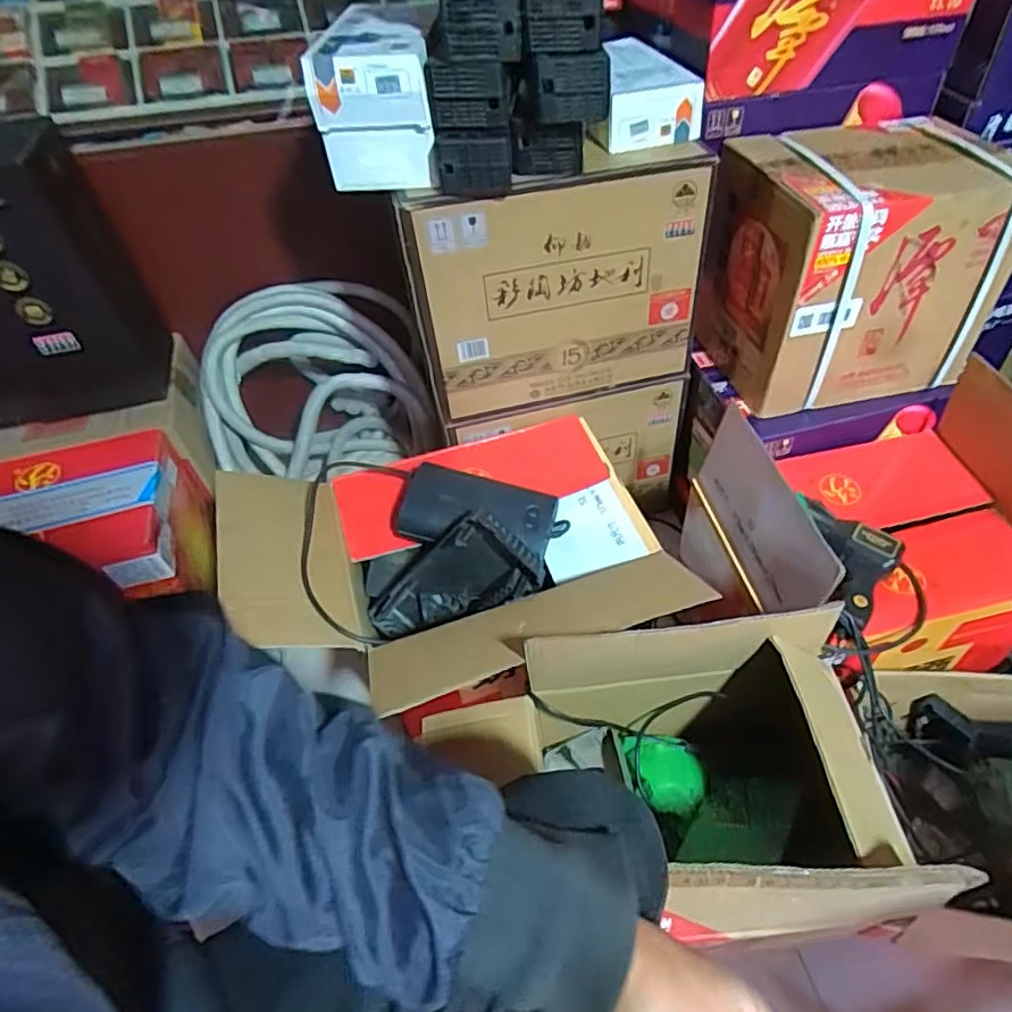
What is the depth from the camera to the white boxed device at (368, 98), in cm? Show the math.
Edges: (367, 5), (367, 193)
Real size across the line of sight ≈ 20.7 cm
Size in the image = 193 - 5 = 188 px
Focal length ≈ 650 px
Distance from the camera = focal length · real size / size in the image = 650 · 20.7 / 188 = 71.6 cm
